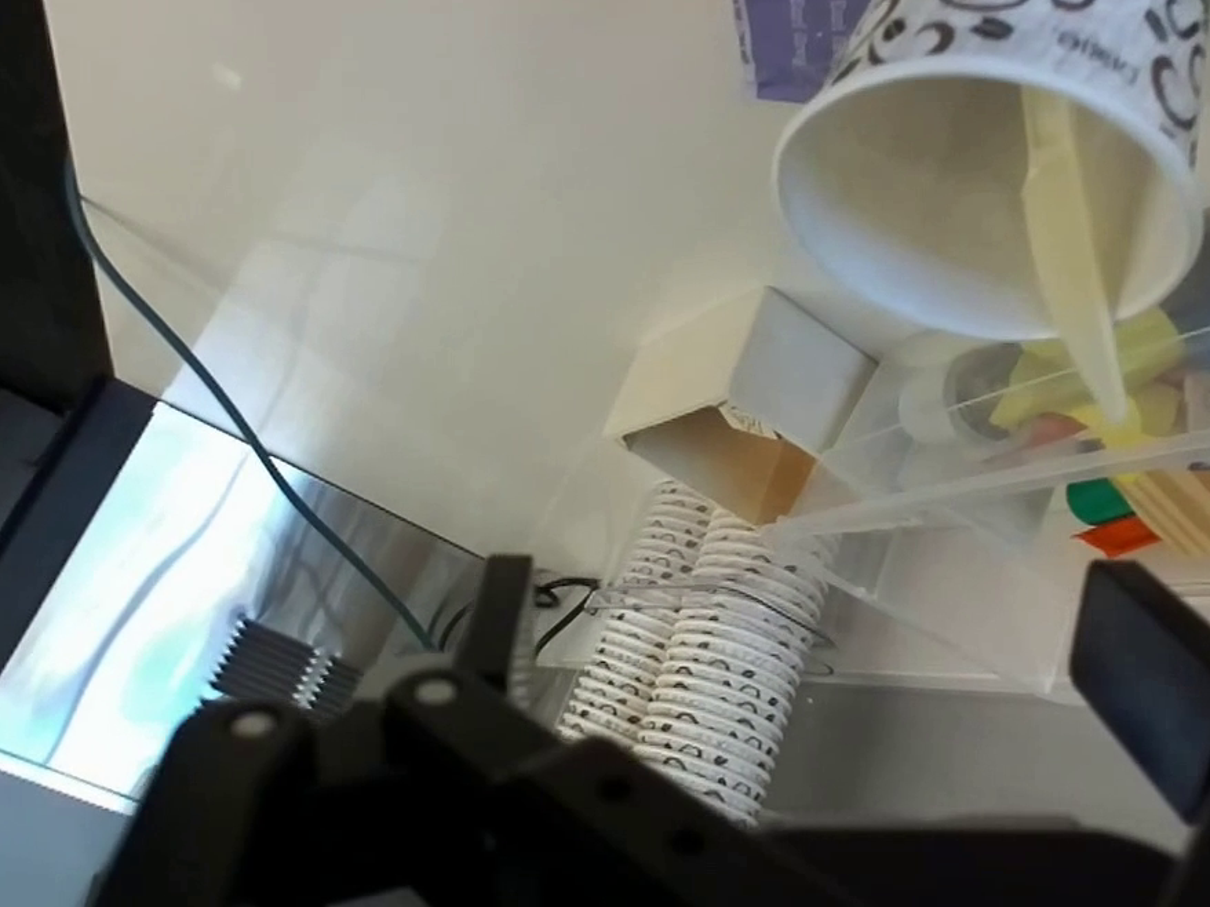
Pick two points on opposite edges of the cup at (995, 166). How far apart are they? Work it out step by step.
True size: about 8.1 cm
Edge pixels: (775, 166), (1192, 166)
Size in the image = 1192 - 775 = 417 px
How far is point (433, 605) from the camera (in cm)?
140.1
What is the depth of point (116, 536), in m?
1.213
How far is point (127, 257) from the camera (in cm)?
80.6
